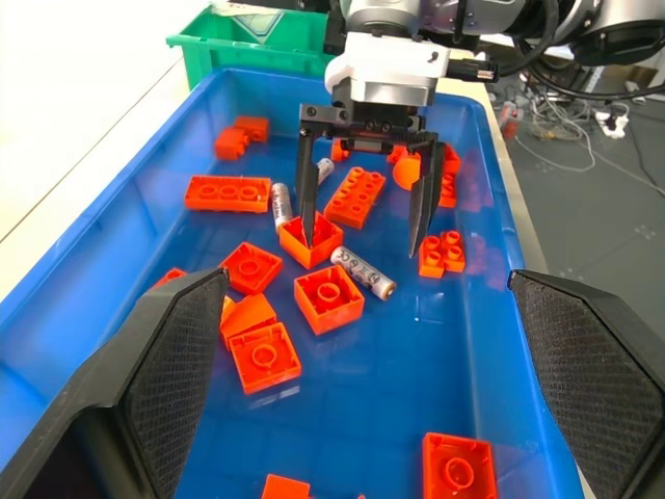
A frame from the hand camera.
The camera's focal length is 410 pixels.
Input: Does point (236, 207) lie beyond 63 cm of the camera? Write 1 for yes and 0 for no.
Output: 0
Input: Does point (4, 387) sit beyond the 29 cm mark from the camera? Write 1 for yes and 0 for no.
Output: 0
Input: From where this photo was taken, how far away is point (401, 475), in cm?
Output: Estimated at 18.9 cm.
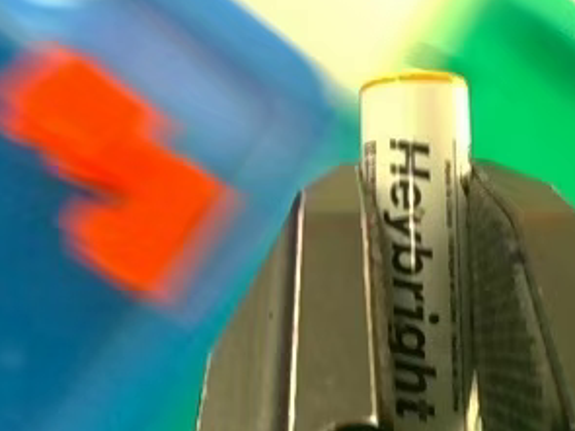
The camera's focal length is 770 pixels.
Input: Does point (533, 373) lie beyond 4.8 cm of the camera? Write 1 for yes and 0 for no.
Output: 1
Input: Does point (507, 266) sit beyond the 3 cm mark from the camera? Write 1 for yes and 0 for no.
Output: 1
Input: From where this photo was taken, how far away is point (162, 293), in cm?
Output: Estimated at 17.4 cm.
